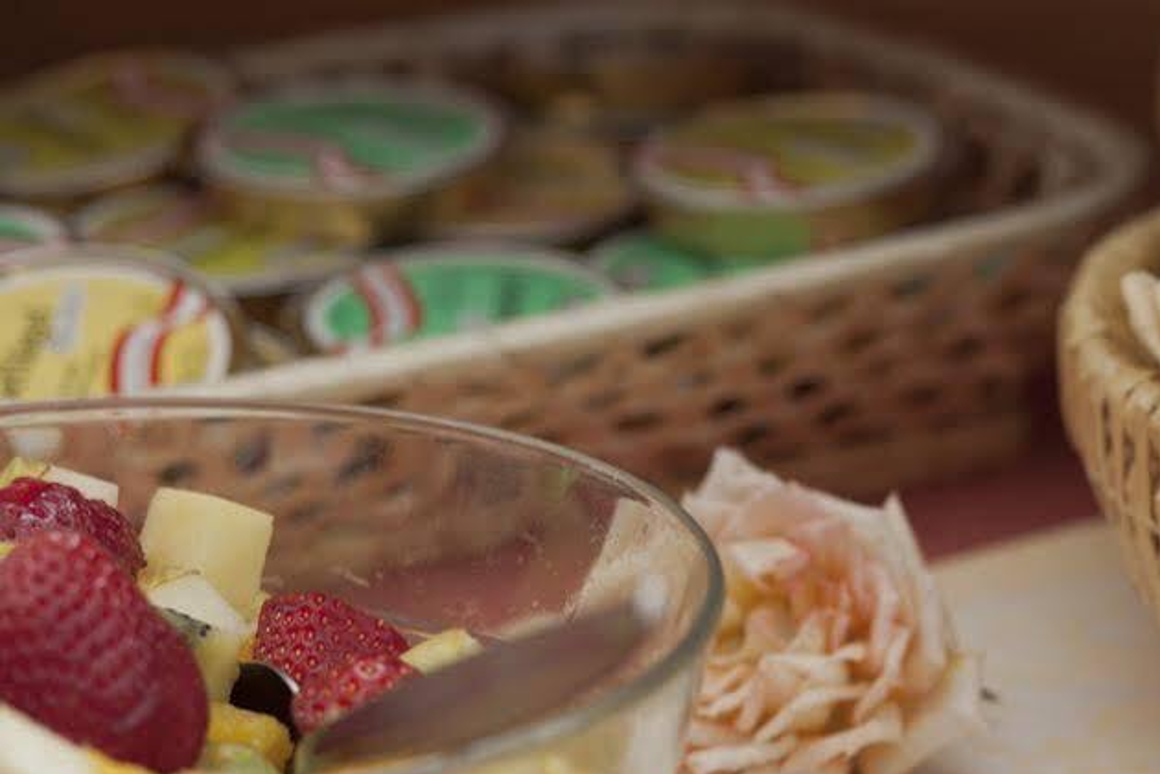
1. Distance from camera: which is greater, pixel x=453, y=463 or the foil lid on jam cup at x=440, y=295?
The foil lid on jam cup at x=440, y=295.
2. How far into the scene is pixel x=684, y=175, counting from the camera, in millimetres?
941 mm.
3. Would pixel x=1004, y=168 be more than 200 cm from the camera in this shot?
No.
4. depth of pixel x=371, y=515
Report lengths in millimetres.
681 mm.
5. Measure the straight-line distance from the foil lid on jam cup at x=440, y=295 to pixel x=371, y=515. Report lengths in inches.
8.1 in.
